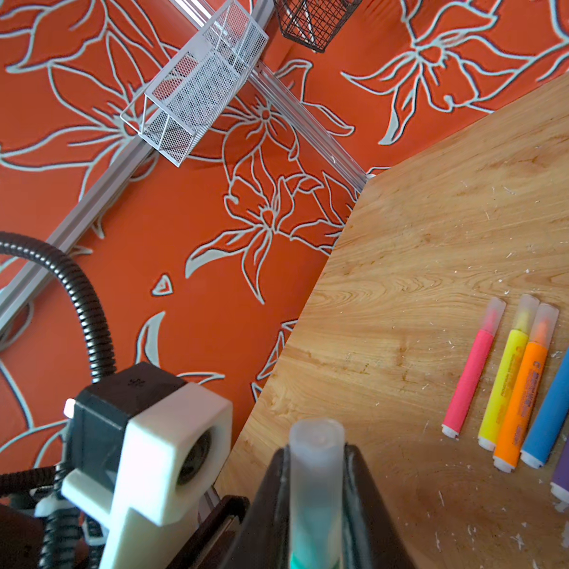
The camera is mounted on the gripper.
> If the blue pen at column 553, row 413 tows the pink pen at column 466, row 387 behind it, which way is the pair heading in the image, left or right?
right
> Putting the blue pen at column 553, row 413 into the spot the pink pen at column 466, row 387 currently occupies means moving it which way in the image, right or left?
left
